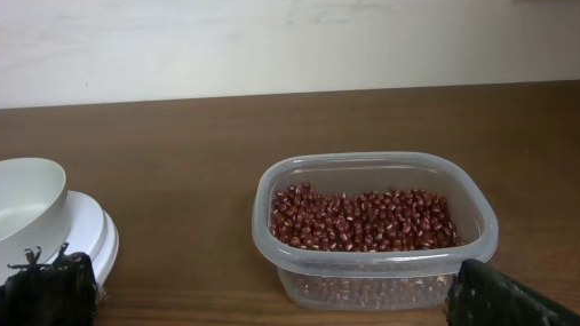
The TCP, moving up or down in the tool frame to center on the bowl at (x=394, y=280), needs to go 108mm down.
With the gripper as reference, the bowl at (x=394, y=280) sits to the right.
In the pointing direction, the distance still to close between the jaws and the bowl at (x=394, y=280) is 104mm.
